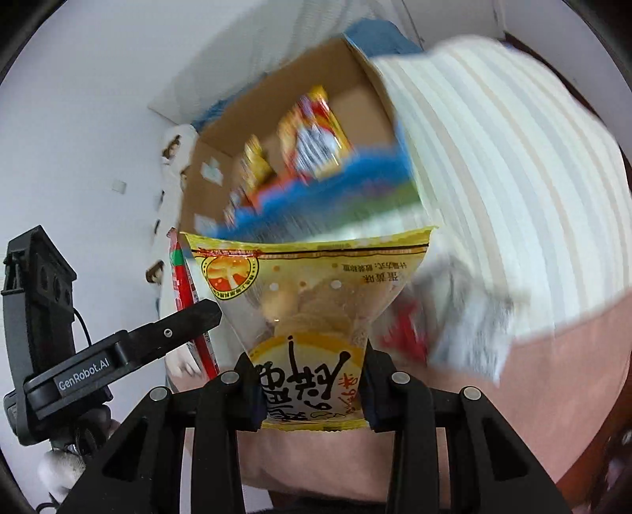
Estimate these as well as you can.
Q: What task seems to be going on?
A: Moving snack packages into or out of a cardboard box.
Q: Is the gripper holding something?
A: Yes, a packaged item.
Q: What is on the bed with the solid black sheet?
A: The sheet isn't black; it's pale with stripes.
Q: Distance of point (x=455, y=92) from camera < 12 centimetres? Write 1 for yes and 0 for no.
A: 0
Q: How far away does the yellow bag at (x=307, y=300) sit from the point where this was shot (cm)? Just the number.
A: 7.4
